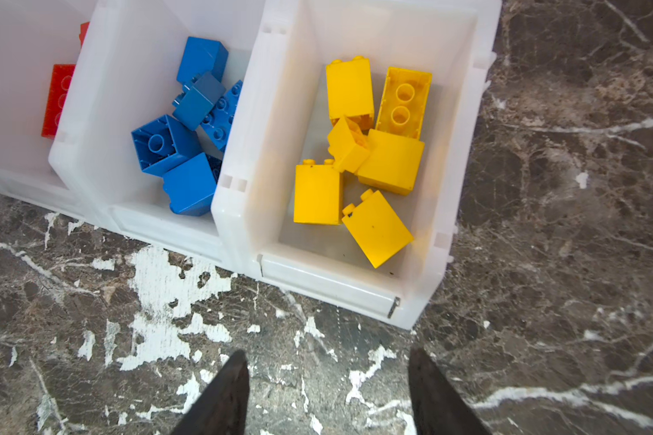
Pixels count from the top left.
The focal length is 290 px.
To center the gripper on the yellow brick at (x=382, y=235), go left or right?

right

State whether the small blue square brick at (x=166, y=143) appears left or right of the gripper.

left

How far above or below the gripper's pointing line is the small blue square brick at (x=166, y=143) in the wrist camera image, in centimetres?

2.5 up

